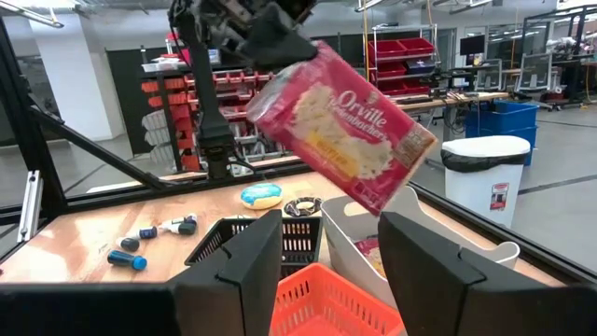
Compute the lateral displacement of the white bin @ [351, 259] from the center of the fingertips. Roughly is fine. -> right 4 centimetres
i need the depth for the white bin @ [351, 259]
Roughly is fine. -> around 31 centimetres
which way in the cam pic up or down so the jaws face the white bin @ [351, 259] -> down
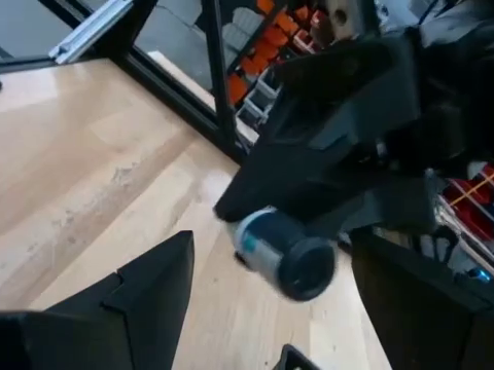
i need the depth for the bottle
Roughly is fine. -> around 8 centimetres
